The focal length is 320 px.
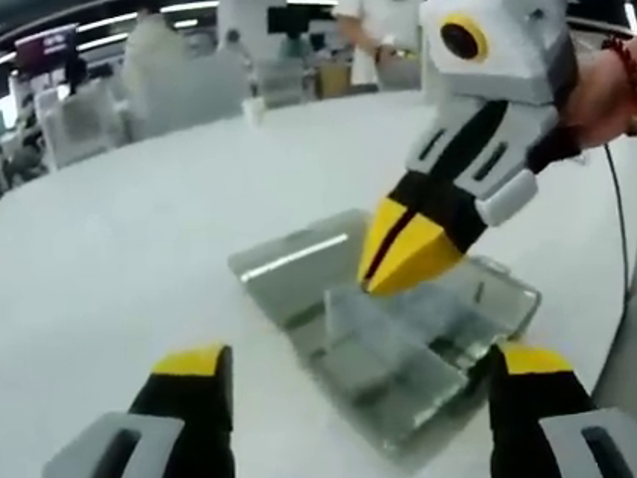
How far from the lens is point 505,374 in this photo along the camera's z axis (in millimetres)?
82

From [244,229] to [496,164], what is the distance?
338 mm

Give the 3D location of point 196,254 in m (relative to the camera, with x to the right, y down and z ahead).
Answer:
(-0.150, 0.020, 0.376)

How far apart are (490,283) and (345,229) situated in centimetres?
16.7

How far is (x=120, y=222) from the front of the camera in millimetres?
460

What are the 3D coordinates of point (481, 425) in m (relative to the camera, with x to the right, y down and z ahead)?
(0.105, 0.131, 0.173)

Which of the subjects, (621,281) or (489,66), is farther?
(621,281)

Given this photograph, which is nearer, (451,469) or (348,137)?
(451,469)

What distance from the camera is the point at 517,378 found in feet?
0.251

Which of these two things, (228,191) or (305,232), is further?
(228,191)

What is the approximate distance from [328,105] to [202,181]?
0.758 metres

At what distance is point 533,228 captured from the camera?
362 mm

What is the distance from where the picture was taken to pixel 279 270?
30.0 cm

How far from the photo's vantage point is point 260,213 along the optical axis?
0.452 metres

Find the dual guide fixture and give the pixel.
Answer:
(381, 348)

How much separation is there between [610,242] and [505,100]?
1.140 feet

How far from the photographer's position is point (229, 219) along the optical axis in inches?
17.42

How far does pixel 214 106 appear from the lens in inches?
47.68

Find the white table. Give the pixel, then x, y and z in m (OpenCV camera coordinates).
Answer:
(131, 251), at (-0.258, 0.022, 0.389)
